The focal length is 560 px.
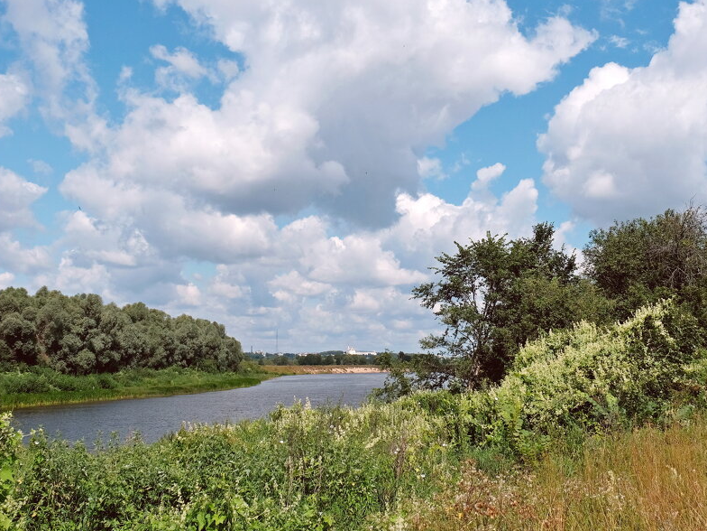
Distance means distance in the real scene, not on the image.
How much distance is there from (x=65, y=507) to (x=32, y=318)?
5230cm

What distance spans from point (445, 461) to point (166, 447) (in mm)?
4286

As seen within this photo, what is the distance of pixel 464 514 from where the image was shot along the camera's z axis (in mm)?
3779

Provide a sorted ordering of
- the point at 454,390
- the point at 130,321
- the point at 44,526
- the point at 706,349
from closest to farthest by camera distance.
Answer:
the point at 44,526
the point at 706,349
the point at 454,390
the point at 130,321

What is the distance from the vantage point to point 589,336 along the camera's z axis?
12.1 m

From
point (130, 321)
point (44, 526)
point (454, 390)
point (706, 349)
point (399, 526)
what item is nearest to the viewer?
point (399, 526)

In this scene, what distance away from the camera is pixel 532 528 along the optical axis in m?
4.20

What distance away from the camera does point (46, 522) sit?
5.74m

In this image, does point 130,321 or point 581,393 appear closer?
point 581,393

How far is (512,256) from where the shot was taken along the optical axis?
60.4 ft

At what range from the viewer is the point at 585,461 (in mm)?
6595

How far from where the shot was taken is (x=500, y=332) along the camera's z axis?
16.9 meters

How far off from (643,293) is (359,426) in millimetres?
17111

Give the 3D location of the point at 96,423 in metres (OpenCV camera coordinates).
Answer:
(-13.46, 8.39, 30.68)

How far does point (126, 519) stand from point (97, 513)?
0.53 meters

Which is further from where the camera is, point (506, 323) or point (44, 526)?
point (506, 323)

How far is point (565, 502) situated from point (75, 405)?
4322 cm

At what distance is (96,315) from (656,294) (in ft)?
163

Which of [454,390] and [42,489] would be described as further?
[454,390]

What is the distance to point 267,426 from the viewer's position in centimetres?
1128

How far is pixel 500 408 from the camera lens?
9394mm

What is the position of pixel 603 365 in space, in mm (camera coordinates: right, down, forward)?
(4552, 1815, 9805)

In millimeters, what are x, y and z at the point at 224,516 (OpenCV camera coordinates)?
(-1165, 2304, 5212)
